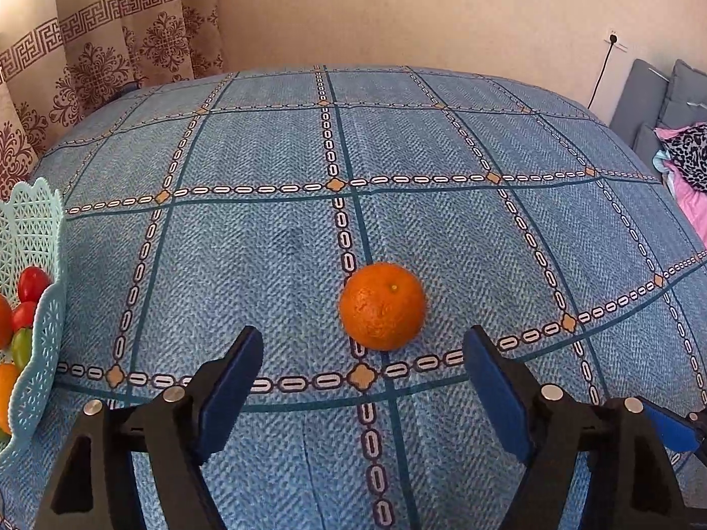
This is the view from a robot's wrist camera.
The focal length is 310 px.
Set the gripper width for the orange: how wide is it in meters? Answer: roughly 0.038 meters
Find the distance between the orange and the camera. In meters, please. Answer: Approximately 0.125 meters.
